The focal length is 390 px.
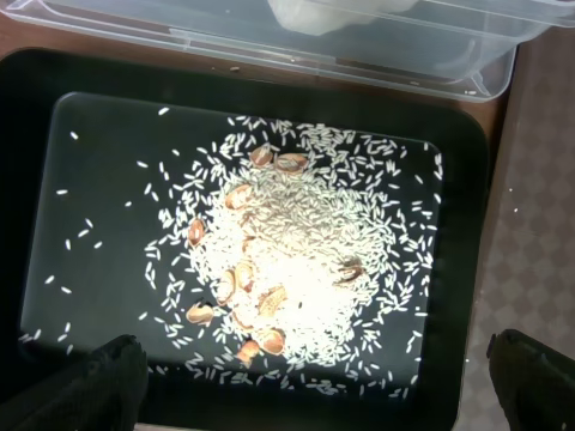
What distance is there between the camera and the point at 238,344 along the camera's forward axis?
9.51 inches

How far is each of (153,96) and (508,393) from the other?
236mm

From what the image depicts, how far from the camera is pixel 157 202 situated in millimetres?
246

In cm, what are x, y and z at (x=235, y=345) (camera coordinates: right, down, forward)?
(-3.2, 8.0, 24.2)

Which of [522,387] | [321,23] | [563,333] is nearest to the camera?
[522,387]

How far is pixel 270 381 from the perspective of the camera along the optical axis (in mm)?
241

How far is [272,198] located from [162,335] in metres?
0.108

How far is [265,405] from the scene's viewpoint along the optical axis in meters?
0.235

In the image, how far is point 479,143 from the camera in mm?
208

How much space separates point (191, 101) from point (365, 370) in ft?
0.652

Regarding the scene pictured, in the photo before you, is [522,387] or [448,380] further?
[448,380]

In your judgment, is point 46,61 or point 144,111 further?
point 144,111

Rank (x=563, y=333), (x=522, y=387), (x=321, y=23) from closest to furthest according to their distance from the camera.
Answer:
1. (x=522, y=387)
2. (x=321, y=23)
3. (x=563, y=333)

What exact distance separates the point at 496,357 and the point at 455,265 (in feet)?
0.492

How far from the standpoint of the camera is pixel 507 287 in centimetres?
23.9

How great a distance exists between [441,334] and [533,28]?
6.72 inches

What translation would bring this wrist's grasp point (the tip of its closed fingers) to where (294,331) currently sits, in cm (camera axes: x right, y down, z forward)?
(-0.1, 3.7, 14.6)

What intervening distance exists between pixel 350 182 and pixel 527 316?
143 mm

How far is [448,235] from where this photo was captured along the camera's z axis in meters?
0.236

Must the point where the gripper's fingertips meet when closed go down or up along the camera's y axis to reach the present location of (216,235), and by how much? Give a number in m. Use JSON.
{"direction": "up", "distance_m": 0.022}

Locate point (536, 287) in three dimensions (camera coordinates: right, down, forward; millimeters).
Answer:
(160, 47, 238)

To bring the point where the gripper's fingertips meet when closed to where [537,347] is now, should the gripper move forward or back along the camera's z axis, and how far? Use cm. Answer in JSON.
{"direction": "back", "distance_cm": 2.0}

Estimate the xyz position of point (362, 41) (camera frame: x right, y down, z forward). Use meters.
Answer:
(0.044, -0.102, 0.224)

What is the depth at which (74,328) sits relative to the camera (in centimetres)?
24.6

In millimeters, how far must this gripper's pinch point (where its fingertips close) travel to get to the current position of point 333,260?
147

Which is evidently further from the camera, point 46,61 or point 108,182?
point 108,182

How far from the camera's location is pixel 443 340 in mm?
230
